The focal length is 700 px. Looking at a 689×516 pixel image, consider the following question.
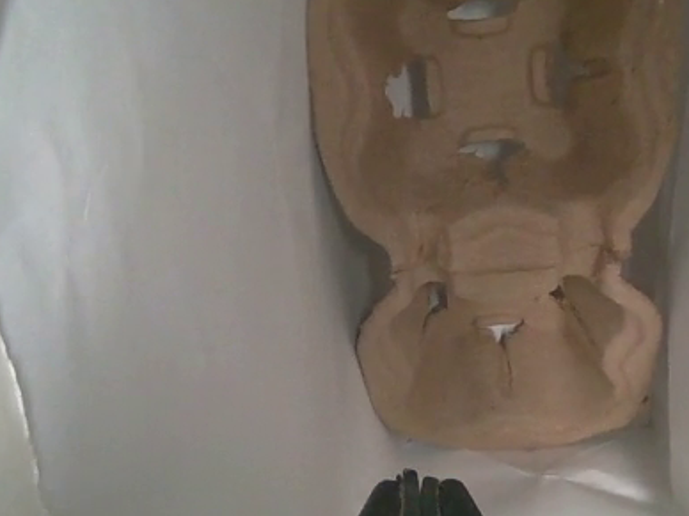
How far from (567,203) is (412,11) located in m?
0.06

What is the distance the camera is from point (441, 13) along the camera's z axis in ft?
0.60

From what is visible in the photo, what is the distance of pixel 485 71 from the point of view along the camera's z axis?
0.608 feet

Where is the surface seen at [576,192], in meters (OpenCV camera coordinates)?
(0.061, -0.017, 0.178)

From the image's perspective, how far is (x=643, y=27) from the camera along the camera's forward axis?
0.540 ft

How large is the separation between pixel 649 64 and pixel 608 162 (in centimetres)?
2.6

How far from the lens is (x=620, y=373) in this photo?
206 millimetres

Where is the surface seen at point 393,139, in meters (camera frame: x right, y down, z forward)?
(0.013, -0.032, 0.188)

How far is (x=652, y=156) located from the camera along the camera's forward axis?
169 mm

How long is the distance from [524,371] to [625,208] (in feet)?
0.23

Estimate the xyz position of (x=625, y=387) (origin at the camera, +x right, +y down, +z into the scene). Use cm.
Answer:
(8.7, 4.0, 20.9)

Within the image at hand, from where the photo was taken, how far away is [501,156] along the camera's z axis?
0.19 metres

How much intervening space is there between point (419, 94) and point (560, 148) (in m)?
0.04

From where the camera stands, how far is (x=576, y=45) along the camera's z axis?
0.18m

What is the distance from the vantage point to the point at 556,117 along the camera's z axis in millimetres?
184

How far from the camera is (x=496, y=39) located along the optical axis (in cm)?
18.3

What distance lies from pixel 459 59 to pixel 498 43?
0.01 meters
